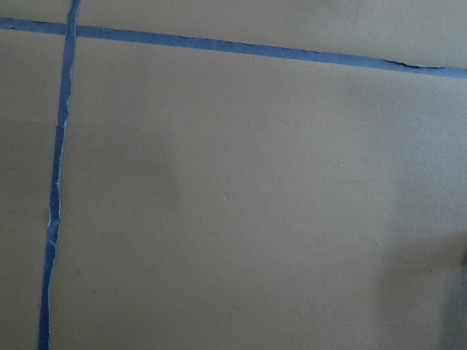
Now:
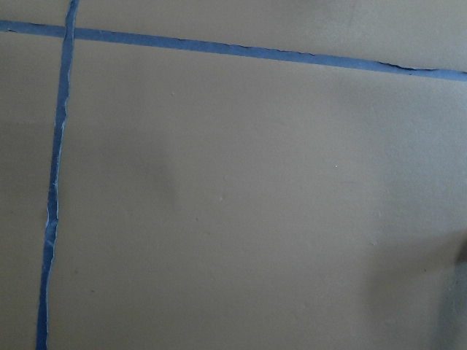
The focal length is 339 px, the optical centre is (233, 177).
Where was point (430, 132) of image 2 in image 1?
[436, 131]
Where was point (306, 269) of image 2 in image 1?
[310, 270]
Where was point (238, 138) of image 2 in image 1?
[242, 137]
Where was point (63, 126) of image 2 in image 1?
[65, 125]
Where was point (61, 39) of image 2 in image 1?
[63, 36]
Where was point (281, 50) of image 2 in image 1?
[285, 48]
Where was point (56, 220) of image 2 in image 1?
[58, 220]
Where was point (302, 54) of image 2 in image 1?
[307, 52]
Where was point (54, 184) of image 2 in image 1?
[56, 183]
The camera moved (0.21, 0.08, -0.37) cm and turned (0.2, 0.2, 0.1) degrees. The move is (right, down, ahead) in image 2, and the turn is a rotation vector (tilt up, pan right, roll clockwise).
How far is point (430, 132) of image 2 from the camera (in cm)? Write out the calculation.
In image 1: (436, 131)
Lens distortion: small
With the camera's turn undone = (436, 131) rotated by (-0.2, -0.2, -0.1) degrees = (434, 132)
Shift in x = 434 - 430 = 4 px, too small to triangulate
Depth ≈ 33.3 cm
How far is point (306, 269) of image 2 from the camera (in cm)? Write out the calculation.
In image 1: (310, 270)
Lens distortion: small
With the camera's turn undone = (310, 270) rotated by (-0.2, -0.2, -0.1) degrees = (309, 271)
Shift in x = 309 - 306 = 3 px, too small to triangulate
Depth ≈ 31.0 cm
